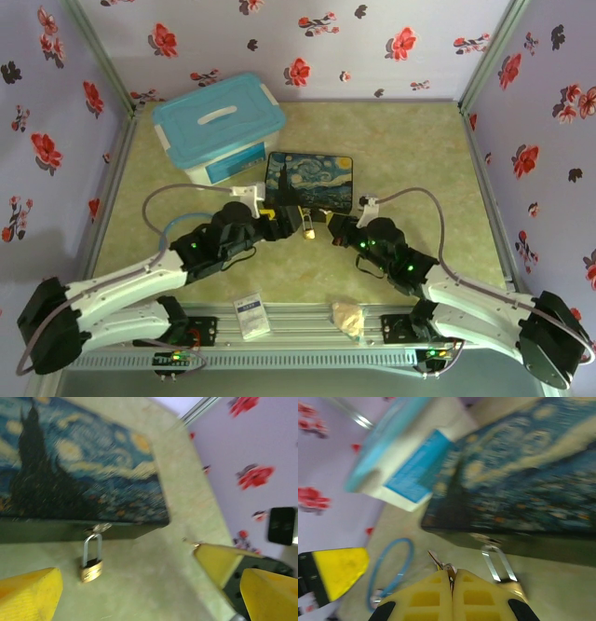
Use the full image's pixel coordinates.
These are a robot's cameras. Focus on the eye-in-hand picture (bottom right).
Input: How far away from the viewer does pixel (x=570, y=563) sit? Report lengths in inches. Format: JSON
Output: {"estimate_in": 7.5}
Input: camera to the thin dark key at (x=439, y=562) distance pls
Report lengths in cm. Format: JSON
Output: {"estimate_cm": 33.3}
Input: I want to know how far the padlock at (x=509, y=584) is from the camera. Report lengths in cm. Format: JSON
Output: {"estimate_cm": 20.2}
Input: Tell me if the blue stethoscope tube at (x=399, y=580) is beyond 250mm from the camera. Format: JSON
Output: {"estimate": true}
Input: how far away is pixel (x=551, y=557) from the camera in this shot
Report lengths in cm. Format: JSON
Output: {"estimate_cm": 19.3}
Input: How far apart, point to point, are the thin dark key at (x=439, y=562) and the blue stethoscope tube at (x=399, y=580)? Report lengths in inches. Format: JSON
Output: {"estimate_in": 5.0}
